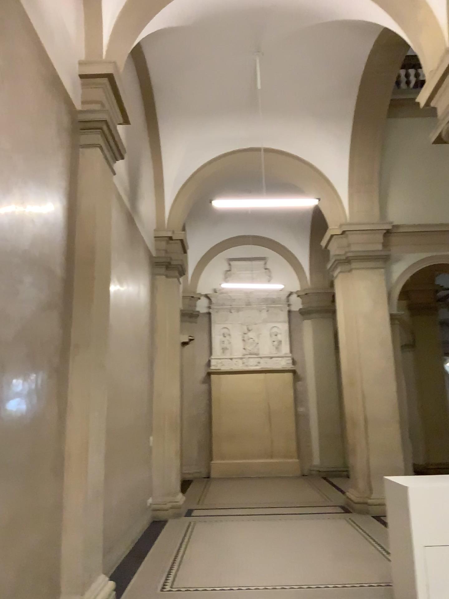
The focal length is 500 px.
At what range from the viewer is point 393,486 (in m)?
4.05

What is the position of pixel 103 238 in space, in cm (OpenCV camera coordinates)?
(-107, -52, 437)

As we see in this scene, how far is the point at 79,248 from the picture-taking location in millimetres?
4180

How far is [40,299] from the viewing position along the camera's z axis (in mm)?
3396

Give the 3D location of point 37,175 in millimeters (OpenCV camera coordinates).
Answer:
(-1282, -834, 3410)

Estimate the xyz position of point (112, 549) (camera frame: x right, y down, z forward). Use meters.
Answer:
(-1.03, 2.30, 4.56)

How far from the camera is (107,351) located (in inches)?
173

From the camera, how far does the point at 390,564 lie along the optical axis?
4.21 m

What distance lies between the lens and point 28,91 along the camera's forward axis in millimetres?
3307

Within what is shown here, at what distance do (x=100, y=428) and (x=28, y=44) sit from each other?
2.87 metres

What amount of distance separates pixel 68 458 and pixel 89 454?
0.21 m

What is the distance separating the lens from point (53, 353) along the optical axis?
12.0 ft

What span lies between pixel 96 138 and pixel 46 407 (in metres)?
2.45

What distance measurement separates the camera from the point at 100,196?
4441 mm

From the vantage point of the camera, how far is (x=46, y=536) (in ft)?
11.2
